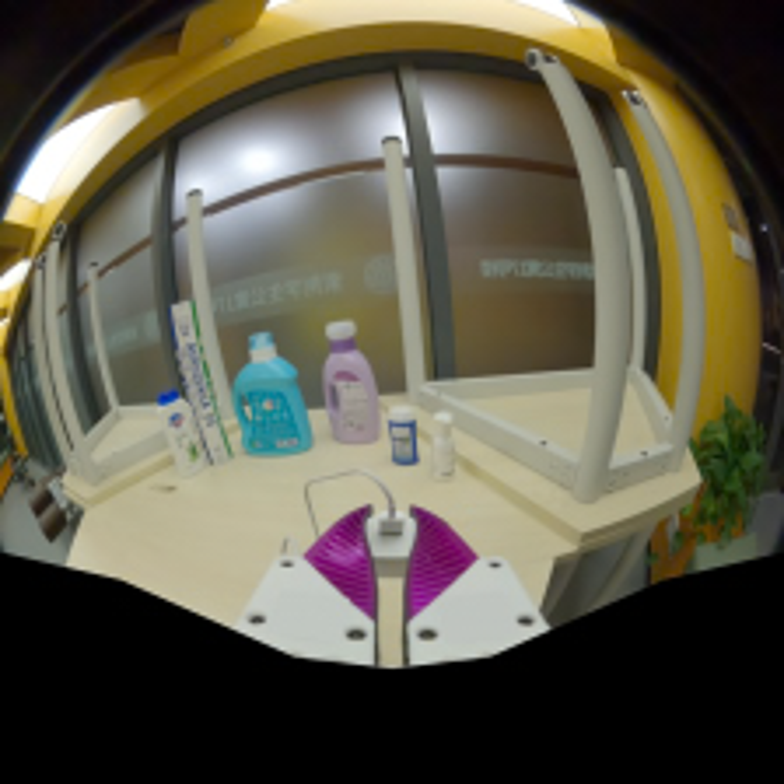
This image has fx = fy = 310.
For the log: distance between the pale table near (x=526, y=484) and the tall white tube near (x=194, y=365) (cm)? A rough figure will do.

About 69 cm

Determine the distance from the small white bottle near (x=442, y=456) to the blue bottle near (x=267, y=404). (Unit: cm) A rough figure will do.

About 39 cm

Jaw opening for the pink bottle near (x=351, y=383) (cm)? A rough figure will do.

About 11 cm

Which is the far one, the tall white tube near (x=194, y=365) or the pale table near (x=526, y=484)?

The tall white tube

